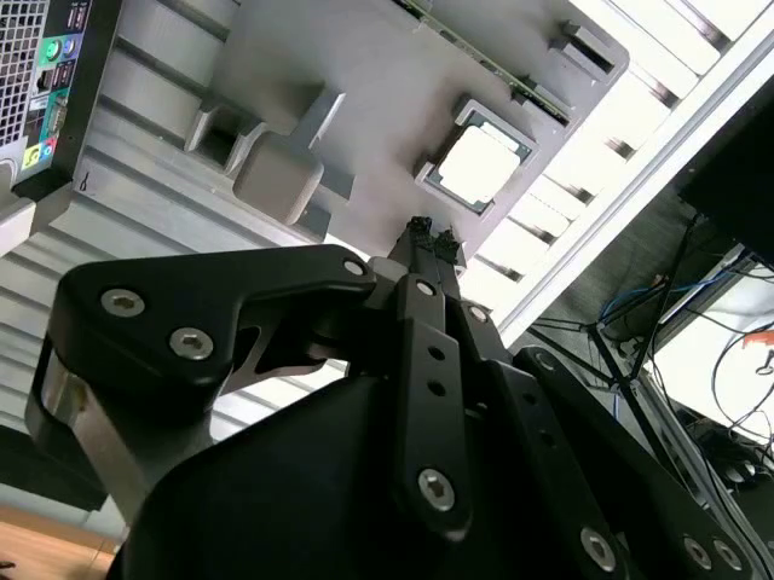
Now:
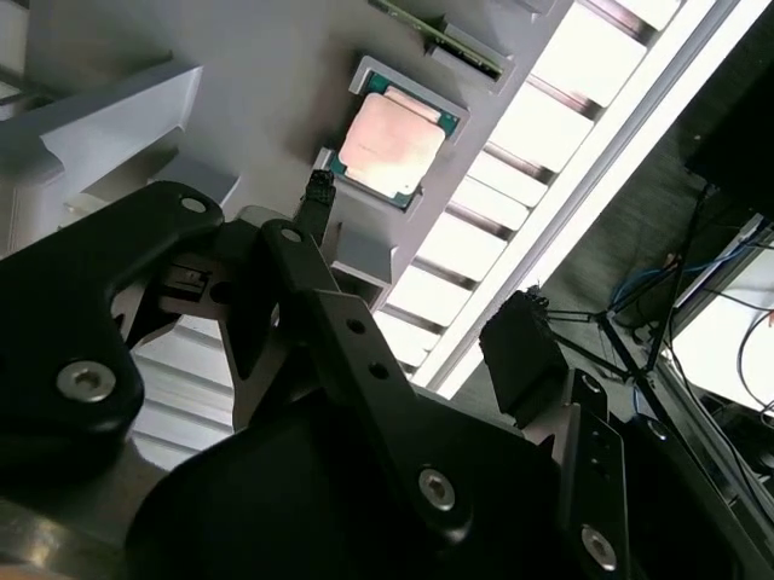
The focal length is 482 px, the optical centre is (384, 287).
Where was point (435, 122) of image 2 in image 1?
[514, 151]
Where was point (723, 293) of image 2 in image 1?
[704, 314]
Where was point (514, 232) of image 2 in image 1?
[555, 238]
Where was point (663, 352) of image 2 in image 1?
[645, 365]
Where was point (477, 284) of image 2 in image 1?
[520, 277]
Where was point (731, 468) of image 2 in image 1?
[701, 476]
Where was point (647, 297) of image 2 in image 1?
[634, 314]
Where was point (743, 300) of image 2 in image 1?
[721, 322]
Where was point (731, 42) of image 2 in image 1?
[730, 112]
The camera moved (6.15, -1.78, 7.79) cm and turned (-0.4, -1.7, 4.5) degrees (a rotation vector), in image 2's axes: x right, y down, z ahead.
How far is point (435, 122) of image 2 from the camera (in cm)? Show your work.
Same point in image 1: (514, 151)
Lens distortion: small
With the camera's turn undone = (514, 151) rotated by (0.4, 1.7, -4.5) degrees = (518, 136)
Parallax in x = 518 - 435 = 83 px
Pixels from centre = 518 - 384 = 134 px
Depth = (focal length * move right - pixels from centre * move ahead) / parallax = (482 * 6.15 - 134 * 7.79) / 83 = (2964.3 - 1043.86) / 83 = 1920.44 / 83 = 23.1 cm
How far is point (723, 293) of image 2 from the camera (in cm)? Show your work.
Same point in image 1: (704, 314)
Lens distortion: small
With the camera's turn undone = (704, 314) rotated by (0.4, 1.7, -4.5) degrees = (726, 285)
Parallax in y = 285 - 293 = -8 px, too small to triangulate
Depth by eye ~ 115.0 cm
